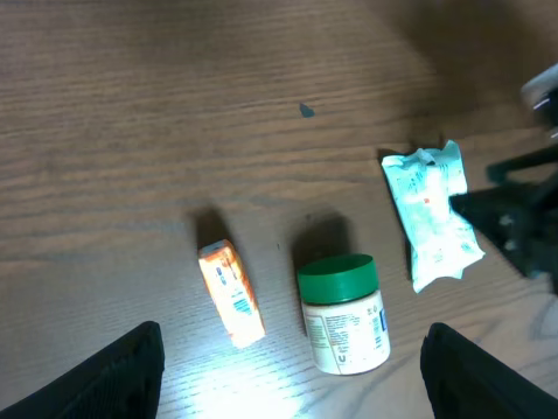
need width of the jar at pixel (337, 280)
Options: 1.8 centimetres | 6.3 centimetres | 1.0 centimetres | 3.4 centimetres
6.3 centimetres
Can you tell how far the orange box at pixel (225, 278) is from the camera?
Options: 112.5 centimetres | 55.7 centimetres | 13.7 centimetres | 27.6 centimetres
27.6 centimetres
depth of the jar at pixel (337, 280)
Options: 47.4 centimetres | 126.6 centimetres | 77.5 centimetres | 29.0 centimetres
29.0 centimetres
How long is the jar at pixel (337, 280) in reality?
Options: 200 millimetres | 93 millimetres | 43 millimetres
93 millimetres
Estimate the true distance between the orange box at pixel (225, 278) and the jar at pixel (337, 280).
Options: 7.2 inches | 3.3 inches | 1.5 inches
3.3 inches
